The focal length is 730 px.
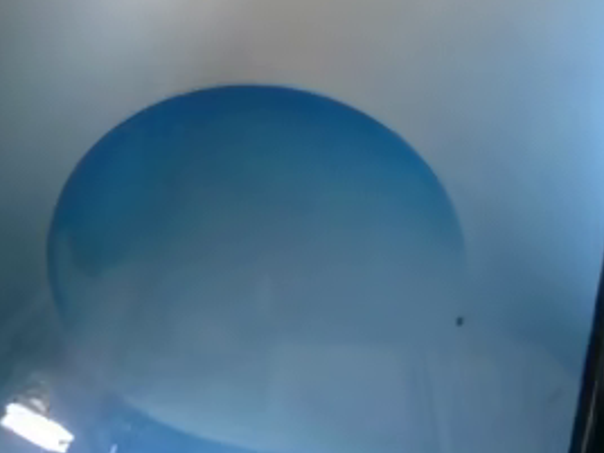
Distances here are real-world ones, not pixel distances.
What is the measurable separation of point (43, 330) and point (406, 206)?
0.04 meters

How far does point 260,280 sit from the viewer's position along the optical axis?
8.2 centimetres

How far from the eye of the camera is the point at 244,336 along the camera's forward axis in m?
0.09

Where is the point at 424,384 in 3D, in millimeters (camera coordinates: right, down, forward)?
(15, 19, 90)

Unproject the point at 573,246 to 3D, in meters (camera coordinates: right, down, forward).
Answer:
(0.030, 0.002, 0.083)

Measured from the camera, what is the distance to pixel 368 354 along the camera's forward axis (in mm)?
87

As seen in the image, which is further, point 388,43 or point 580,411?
point 580,411

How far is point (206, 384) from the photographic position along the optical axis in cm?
8.9

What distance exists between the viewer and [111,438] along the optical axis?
9.2cm

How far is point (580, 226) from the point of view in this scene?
0.267 ft

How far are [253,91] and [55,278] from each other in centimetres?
3.1

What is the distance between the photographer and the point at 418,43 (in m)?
0.07

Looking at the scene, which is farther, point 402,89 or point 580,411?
point 580,411

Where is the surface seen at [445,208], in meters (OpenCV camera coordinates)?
(0.015, -0.002, 0.079)

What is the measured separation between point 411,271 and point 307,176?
0.65 inches

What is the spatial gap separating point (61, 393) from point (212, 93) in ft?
0.14

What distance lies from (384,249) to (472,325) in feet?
0.05

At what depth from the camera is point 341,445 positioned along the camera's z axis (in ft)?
0.31

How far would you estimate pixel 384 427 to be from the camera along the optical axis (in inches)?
3.65

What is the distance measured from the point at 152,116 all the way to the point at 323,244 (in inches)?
0.90
